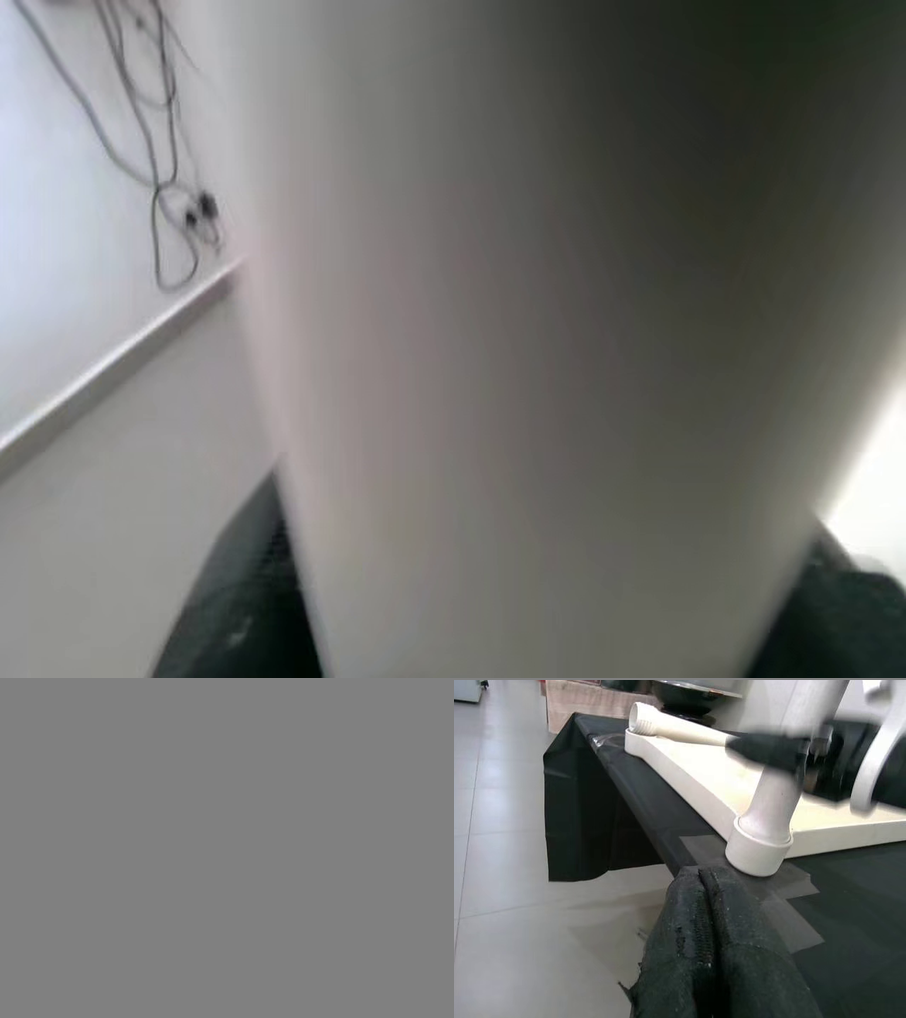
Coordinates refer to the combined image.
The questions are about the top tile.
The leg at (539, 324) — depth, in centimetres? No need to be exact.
About 5 centimetres from the camera.
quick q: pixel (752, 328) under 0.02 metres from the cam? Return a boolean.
False
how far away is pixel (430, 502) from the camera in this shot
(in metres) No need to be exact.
The camera is 0.06 metres from pixel (430, 502).
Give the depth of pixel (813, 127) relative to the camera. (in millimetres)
I'd estimate 54 millimetres.
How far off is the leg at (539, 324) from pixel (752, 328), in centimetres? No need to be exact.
Roughly 2 centimetres in a straight line.
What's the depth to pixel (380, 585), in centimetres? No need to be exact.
Close to 6 centimetres.
